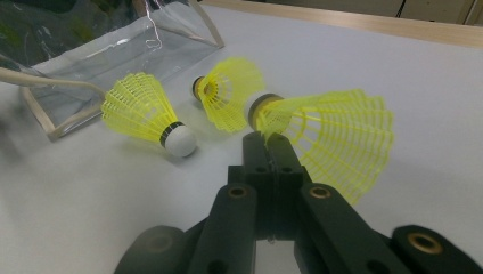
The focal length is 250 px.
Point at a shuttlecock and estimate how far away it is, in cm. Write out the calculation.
Pixel: (138, 113)
Edge pixels: (107, 92), (183, 123)
Span in pixels = √((183 - 107)² + (123 - 92)²) = 82 px
True span ≈ 6.7 cm
Depth = focal length · true span / span in pixels = 250 · 6.7 / 82 = 20.4 cm
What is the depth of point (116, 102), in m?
0.205
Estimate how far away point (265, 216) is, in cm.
8.3
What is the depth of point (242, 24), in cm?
40.4
